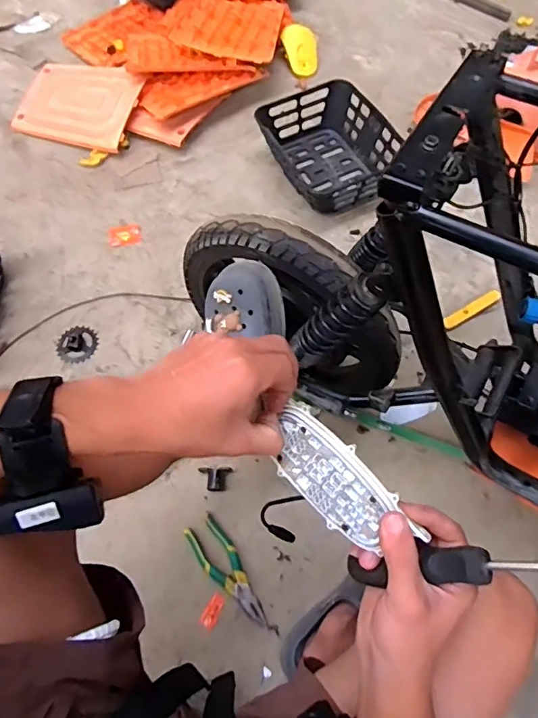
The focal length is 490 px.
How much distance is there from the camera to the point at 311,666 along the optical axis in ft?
1.644

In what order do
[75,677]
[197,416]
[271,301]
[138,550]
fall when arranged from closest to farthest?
[197,416] → [75,677] → [271,301] → [138,550]

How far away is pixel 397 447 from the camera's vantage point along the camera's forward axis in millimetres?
932

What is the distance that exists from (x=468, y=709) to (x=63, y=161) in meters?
1.379

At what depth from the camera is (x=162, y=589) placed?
0.836 metres

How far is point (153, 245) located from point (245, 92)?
1.791 feet

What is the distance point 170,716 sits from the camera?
453mm

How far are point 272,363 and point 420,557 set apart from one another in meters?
0.170

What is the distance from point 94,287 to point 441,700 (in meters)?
1.025

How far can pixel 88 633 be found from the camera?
41.0 centimetres

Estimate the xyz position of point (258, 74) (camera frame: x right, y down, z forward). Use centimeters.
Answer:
(-2.7, -74.5, 129.5)

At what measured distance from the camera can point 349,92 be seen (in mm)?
1234

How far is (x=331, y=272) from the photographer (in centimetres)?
64.3

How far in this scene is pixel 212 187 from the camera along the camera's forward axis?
1.232 m

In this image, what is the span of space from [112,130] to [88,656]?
123.7 centimetres

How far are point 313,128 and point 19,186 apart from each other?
0.777 meters

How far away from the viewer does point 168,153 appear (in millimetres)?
1274

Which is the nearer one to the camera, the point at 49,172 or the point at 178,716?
the point at 178,716

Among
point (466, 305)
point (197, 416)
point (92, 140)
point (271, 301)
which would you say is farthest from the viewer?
point (92, 140)

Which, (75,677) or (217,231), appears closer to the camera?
(75,677)

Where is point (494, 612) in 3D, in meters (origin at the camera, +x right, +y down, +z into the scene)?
(0.184, 0.207, 0.403)

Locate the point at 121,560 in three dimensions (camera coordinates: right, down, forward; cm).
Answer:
(-25.7, 35.2, 86.4)

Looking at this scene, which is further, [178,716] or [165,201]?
[165,201]
